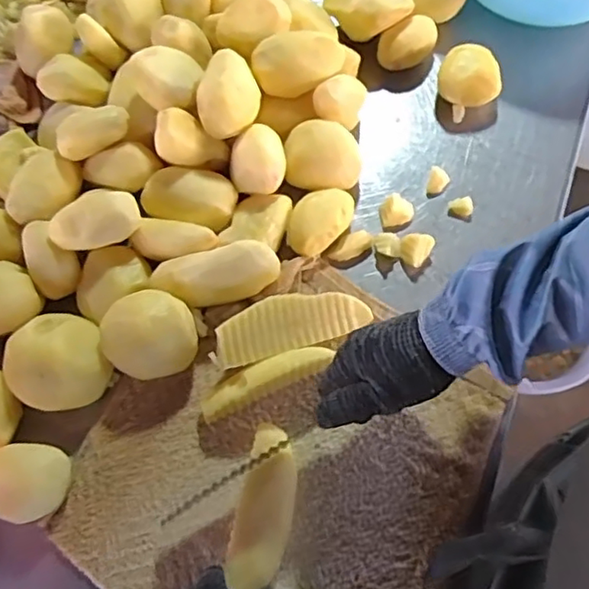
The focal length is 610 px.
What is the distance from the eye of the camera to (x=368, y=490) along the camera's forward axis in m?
0.511

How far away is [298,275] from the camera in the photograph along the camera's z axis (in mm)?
586

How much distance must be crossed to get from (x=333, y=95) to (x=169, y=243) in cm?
22.4

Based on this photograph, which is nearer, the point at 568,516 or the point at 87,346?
the point at 568,516

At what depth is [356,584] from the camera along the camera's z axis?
48.0cm

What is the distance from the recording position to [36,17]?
0.651 metres

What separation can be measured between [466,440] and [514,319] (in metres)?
0.168

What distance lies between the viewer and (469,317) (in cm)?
41.0

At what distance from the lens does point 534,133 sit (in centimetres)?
67.2

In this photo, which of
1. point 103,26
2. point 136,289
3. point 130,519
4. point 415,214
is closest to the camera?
point 130,519

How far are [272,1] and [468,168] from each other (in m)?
0.270

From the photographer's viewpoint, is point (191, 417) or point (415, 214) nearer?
point (191, 417)

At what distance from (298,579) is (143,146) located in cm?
42.2

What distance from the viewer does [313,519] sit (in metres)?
0.500

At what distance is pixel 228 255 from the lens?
21.21 inches

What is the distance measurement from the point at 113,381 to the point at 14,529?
5.50 inches

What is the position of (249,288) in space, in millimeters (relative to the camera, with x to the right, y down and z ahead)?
(-41, -5, 554)

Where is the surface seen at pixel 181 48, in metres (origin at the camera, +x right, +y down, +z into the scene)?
(-0.118, -0.255, 0.633)

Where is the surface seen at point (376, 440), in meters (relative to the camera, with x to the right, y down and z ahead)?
(0.071, 0.126, 0.527)

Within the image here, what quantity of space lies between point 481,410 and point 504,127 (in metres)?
0.326

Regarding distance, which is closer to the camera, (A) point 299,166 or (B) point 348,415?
(B) point 348,415

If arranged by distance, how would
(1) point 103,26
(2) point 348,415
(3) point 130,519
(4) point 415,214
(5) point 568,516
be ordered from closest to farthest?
1. (5) point 568,516
2. (2) point 348,415
3. (3) point 130,519
4. (4) point 415,214
5. (1) point 103,26

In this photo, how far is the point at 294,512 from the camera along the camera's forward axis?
1.627ft
